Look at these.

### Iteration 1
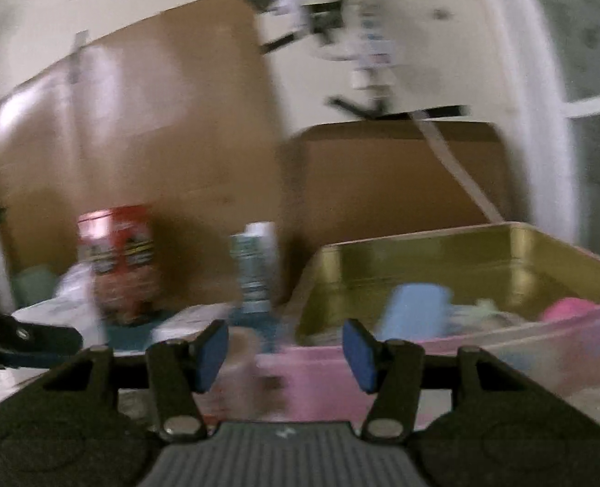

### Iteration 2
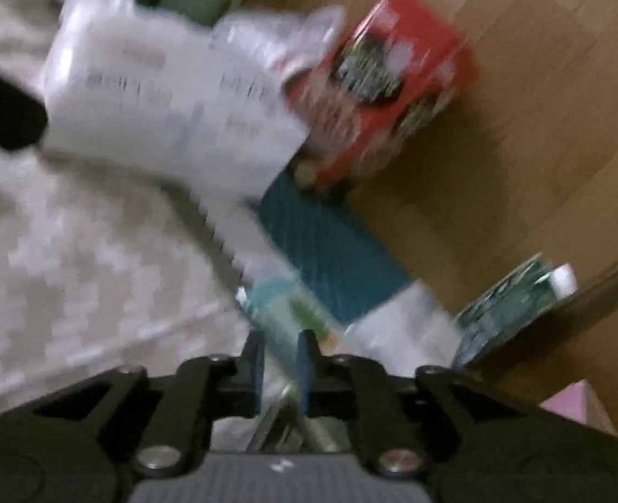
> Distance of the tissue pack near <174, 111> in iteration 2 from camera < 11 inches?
Yep.
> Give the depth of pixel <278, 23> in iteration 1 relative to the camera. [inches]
18.9 inches.
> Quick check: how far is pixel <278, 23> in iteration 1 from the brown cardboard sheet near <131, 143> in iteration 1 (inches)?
13.0 inches.
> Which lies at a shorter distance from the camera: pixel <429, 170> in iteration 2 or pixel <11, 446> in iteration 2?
Pixel <11, 446> in iteration 2.
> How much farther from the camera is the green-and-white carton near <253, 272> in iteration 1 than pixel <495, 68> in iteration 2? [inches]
5.7 inches.
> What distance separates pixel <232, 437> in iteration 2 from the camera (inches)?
6.0 inches.
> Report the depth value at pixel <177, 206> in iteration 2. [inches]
8.7 inches.
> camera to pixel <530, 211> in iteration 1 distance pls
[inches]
18.2 inches.
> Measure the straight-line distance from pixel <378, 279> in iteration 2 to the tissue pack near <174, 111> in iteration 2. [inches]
8.3 inches.
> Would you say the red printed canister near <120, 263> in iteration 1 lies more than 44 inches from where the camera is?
Nope.
